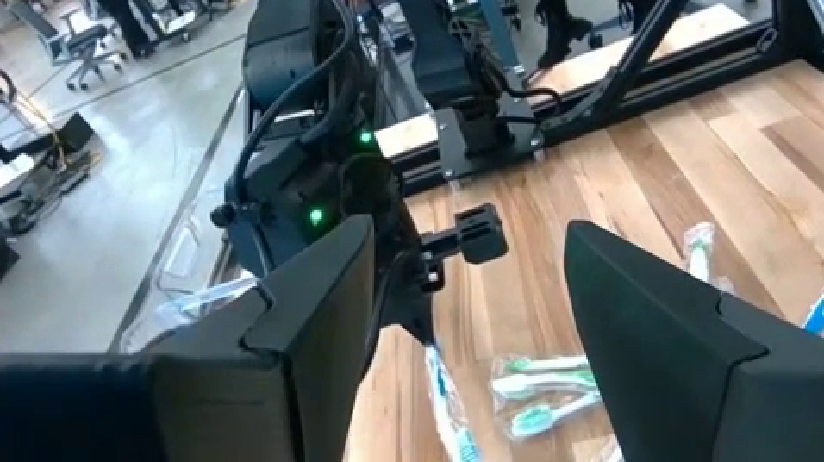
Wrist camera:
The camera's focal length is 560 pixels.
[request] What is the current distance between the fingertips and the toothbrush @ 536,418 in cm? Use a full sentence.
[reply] The toothbrush @ 536,418 lies roughly 35.7cm from the fingertips.
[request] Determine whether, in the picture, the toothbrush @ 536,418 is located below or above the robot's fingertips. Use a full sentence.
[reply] In the picture, the toothbrush @ 536,418 is below the robot's fingertips.
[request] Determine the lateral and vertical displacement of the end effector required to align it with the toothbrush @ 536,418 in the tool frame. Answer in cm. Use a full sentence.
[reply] The gripper should go 7.3cm to the right and 26.7cm down.
